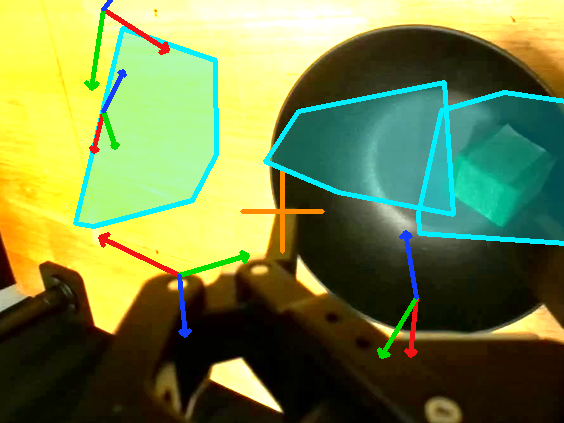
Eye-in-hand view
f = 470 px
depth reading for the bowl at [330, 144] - 299 millimeters.
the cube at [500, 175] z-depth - 212 millimeters.
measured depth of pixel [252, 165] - 379 millimeters.
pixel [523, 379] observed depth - 80 millimeters.
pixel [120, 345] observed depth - 92 millimeters.
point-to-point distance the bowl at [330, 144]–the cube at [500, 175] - 115 millimeters.
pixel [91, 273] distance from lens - 581 millimeters.
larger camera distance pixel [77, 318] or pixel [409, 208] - Pixel [77, 318].
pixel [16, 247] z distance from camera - 671 millimeters.
